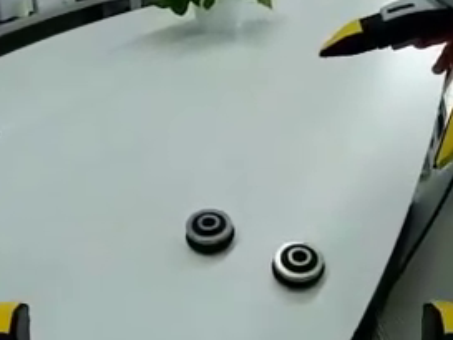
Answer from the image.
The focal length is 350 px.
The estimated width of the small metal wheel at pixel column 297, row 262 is 42 mm.
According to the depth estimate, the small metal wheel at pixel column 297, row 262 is 273 mm from the camera.
